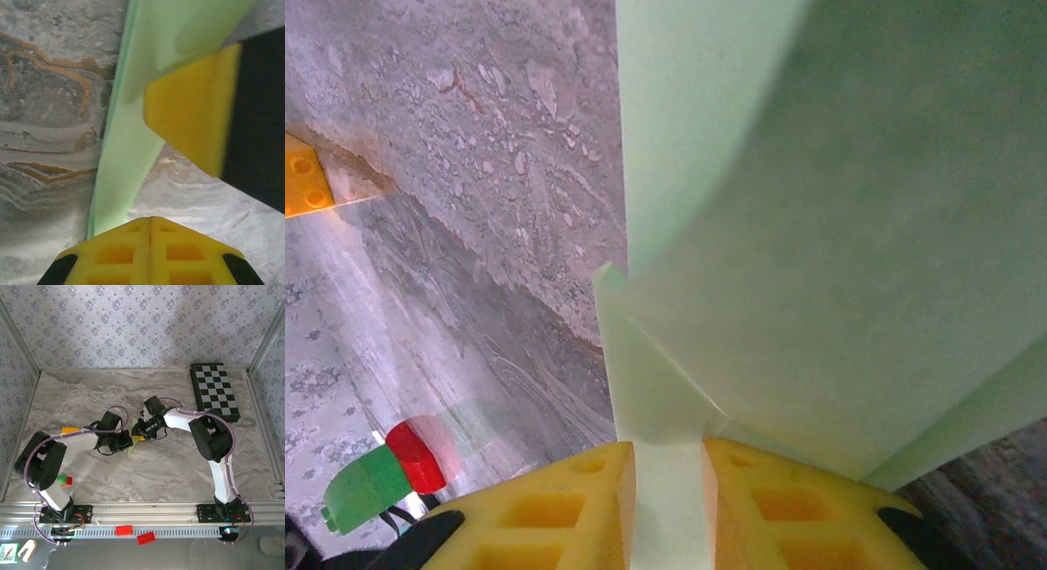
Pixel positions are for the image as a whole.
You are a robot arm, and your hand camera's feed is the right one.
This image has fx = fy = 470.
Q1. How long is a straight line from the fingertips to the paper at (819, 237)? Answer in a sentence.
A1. Measured at the fingertips, my distance to the paper at (819, 237) is 5.7 cm.

